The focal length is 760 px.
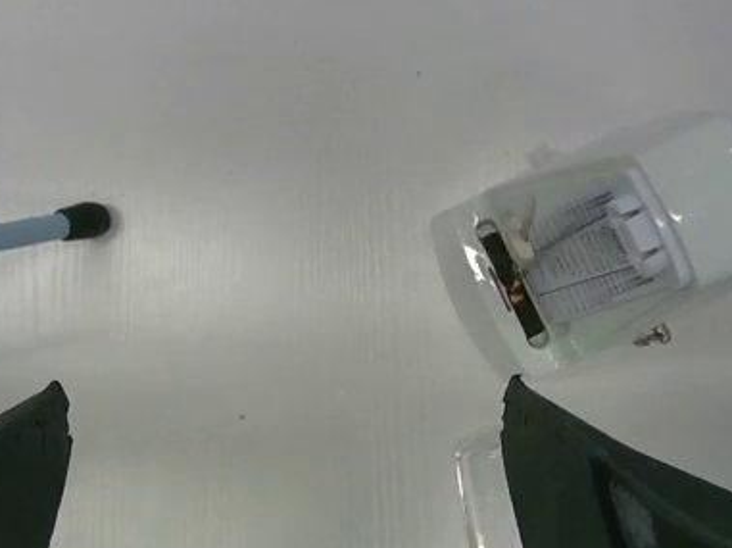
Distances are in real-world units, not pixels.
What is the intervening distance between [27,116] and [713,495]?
16.04 inches

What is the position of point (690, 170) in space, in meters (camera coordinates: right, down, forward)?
(0.077, -0.024, 0.185)

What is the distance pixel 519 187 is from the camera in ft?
1.253

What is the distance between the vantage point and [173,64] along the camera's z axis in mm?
403

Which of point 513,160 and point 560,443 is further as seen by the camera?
point 513,160

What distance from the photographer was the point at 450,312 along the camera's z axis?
0.384 metres

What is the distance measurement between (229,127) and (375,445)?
0.598ft

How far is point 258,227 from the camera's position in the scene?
15.56 inches

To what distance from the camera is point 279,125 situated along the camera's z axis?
0.397 meters

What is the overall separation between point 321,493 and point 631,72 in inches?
10.29

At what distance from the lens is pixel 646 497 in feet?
0.300

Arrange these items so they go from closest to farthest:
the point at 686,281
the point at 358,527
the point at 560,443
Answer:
the point at 560,443 < the point at 686,281 < the point at 358,527

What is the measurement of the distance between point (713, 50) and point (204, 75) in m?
0.255

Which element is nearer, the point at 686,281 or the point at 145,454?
the point at 686,281

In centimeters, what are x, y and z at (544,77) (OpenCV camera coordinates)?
(8.8, -9.7, 38.6)

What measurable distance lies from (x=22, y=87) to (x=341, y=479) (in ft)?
0.907

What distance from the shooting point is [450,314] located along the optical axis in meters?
0.384

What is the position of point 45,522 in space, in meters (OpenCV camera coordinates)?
(-0.058, 0.045, 0.130)

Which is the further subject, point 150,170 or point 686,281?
point 150,170

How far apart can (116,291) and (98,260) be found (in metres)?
0.020

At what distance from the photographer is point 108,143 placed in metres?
0.404

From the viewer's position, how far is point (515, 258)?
318mm

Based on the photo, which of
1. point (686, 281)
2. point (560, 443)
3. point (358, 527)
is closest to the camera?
point (560, 443)
